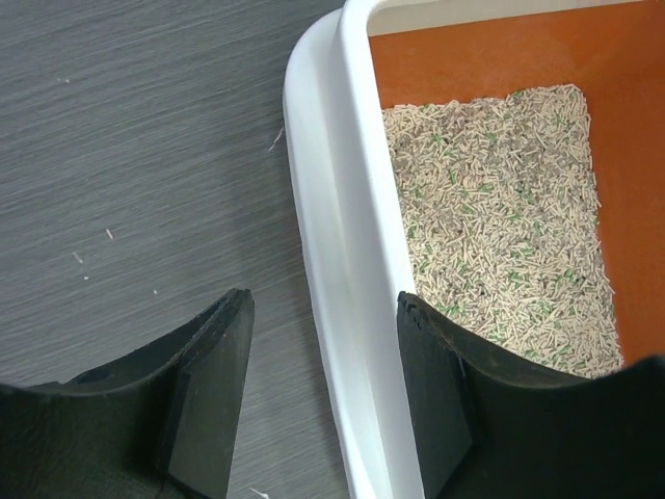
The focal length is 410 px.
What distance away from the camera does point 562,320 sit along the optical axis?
336 millimetres

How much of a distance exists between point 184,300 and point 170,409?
0.896 feet

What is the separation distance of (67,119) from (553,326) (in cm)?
43.2

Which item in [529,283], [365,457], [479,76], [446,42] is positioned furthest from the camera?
[529,283]

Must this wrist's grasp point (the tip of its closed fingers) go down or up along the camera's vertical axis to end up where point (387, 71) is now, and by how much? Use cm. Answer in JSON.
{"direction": "up", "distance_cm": 14.1}

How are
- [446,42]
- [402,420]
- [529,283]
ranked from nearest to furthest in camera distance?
[402,420] < [446,42] < [529,283]

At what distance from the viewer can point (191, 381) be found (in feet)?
0.268

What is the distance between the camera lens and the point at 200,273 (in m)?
0.331

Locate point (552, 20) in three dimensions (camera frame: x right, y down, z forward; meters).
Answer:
(0.137, -0.145, 0.253)

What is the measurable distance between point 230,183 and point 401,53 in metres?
0.165

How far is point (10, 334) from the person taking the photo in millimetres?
316

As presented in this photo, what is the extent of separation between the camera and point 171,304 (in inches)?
12.91

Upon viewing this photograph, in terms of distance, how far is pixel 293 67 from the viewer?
0.227 metres

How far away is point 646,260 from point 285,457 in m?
0.322

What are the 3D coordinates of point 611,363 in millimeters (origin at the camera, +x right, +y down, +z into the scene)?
(237, 95, 344)

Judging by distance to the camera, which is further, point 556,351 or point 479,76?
point 556,351

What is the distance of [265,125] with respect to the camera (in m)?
0.339

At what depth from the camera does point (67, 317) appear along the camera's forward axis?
1.052 feet

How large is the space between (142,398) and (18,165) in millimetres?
355

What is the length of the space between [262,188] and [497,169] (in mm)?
195

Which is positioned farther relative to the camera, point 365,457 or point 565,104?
point 565,104

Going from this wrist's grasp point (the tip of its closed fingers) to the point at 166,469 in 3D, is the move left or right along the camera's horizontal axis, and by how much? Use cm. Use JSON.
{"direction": "left", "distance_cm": 2.5}

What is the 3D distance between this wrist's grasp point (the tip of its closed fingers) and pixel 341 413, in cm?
9.9

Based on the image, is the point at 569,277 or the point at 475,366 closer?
the point at 475,366

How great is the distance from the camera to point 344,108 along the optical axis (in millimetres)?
188

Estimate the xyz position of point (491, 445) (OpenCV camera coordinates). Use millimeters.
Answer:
(26, 31, 65)

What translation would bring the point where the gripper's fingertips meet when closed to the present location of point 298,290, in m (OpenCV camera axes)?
(-0.025, 0.014, 0.187)
